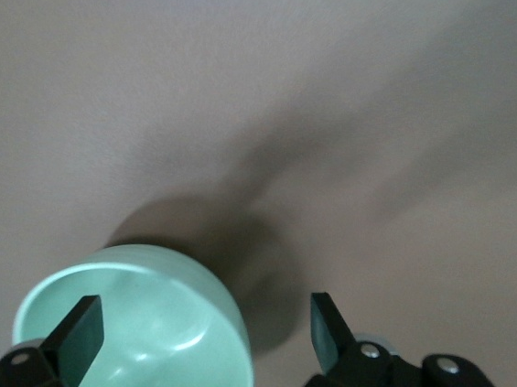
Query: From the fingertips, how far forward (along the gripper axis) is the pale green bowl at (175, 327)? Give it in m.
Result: 0.074 meters
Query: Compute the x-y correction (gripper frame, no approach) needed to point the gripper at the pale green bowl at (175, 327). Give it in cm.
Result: 2.7 centimeters to the left; 6.0 centimeters down
